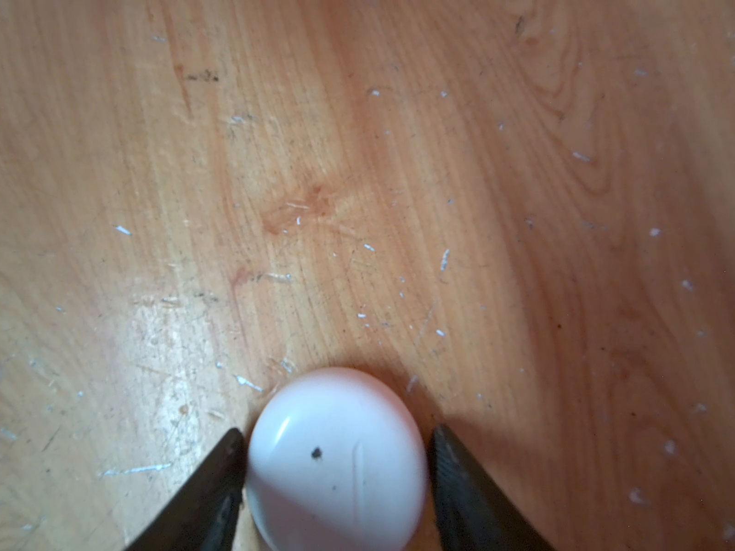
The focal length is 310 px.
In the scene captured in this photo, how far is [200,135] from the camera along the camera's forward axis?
10.5cm

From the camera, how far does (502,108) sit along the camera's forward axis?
0.114 meters

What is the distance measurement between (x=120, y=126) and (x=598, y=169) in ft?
0.561

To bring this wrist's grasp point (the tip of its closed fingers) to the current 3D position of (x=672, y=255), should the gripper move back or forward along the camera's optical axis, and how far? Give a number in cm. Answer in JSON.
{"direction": "forward", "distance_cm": 1.9}

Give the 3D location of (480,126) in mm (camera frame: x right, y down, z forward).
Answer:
(39, -50, 113)

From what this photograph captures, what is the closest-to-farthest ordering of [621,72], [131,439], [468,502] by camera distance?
[468,502] → [131,439] → [621,72]

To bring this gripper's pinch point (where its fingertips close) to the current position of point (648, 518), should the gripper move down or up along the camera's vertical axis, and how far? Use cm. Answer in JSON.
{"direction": "down", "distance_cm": 2.1}

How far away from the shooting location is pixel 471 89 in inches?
4.48

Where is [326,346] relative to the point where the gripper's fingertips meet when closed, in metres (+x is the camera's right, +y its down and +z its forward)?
(-0.003, -0.026, 0.007)

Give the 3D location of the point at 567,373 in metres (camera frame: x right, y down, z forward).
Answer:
(0.063, 0.029, 0.108)

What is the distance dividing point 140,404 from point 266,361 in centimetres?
4.4

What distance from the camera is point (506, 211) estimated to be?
0.111m

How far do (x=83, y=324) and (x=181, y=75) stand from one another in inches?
3.57

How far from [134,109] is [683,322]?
0.201 m

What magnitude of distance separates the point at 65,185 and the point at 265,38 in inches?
3.50

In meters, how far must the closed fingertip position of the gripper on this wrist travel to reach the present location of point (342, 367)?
0.021

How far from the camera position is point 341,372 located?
9.0cm

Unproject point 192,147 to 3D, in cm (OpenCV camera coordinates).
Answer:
(-6.4, -4.3, 10.5)

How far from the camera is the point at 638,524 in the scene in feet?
0.346

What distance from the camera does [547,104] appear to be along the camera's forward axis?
11.5cm

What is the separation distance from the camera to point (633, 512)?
106 mm

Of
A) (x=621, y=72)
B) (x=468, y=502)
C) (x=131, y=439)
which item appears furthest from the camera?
(x=621, y=72)

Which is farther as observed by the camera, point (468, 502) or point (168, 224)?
point (168, 224)

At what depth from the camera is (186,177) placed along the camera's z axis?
0.104 meters

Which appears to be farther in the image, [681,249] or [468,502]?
[681,249]

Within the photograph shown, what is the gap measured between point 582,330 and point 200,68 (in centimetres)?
15.9
